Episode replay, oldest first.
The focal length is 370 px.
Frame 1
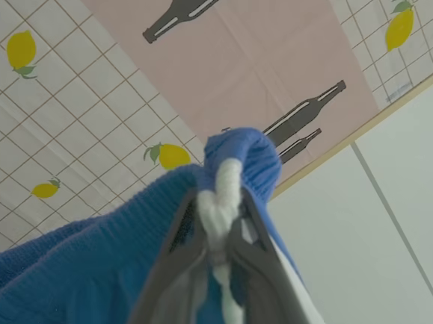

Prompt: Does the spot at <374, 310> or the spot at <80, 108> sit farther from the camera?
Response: spot at <374, 310>

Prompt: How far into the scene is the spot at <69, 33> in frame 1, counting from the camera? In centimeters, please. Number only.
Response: 51.5

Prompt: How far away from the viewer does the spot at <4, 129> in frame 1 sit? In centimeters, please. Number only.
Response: 54.9

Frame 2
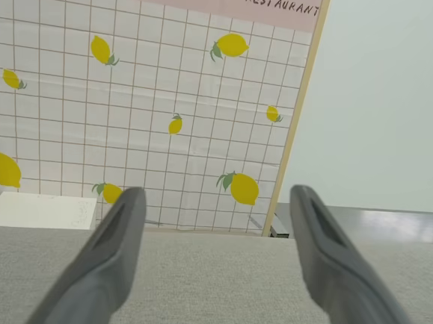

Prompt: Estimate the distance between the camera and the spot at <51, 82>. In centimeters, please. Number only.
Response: 77.1

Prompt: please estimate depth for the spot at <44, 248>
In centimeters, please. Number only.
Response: 35.6

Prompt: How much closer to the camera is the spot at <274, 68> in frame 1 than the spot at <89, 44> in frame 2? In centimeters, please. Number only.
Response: 13.6

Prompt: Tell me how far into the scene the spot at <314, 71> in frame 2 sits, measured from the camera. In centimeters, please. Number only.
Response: 104.4

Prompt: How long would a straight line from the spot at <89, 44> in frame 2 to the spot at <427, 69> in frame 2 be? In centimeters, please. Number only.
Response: 96.5

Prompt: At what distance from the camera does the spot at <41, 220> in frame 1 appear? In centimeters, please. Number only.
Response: 63.4

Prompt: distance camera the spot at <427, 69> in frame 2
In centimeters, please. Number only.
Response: 111.2

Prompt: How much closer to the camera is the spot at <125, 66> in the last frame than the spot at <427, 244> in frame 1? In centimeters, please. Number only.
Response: 38.7

